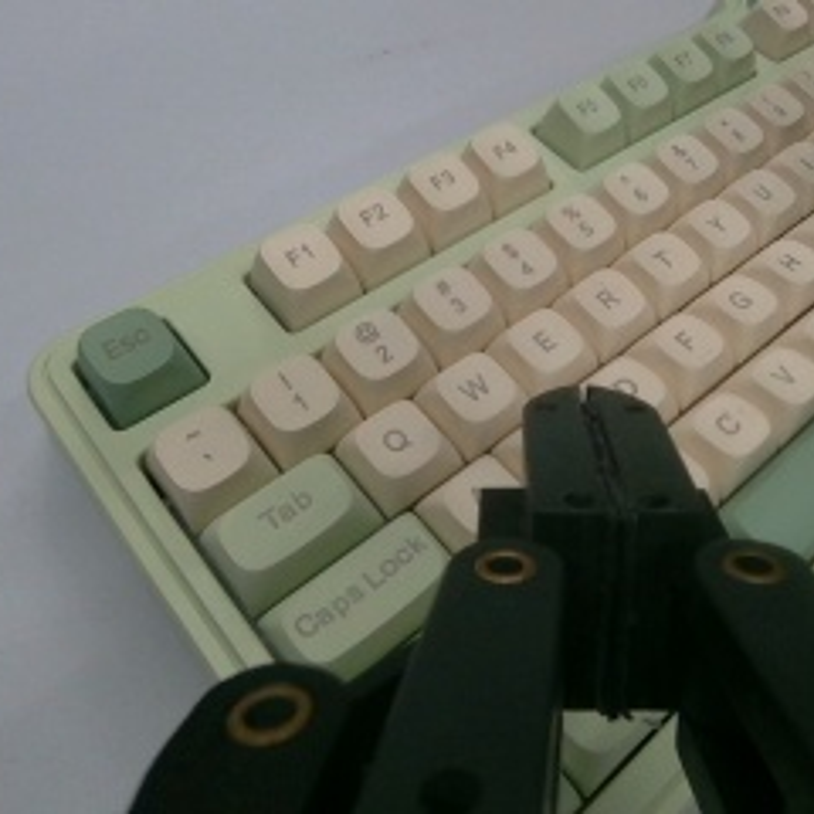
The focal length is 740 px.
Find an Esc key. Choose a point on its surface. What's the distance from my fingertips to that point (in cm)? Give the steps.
Where the fingertips would meet: at (568, 456), depth ≈ 11.4 cm
Esc key: at (137, 361), depth ≈ 13.6 cm
Ahead = object depth - fingertip depth = 13.6 - 11.4 = 2.2 cm
Right of the fingertips ≈ -7.8 cm
Down from the fingertips ≈ -1.6 cm
Straight-line distance = √(ahead² + right² + down²) = √(2.2² + (-7.8)² + (-1.6)²) = 8.3 cm
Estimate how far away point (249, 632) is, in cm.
12.1
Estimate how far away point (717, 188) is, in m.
0.187
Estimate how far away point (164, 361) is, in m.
0.137
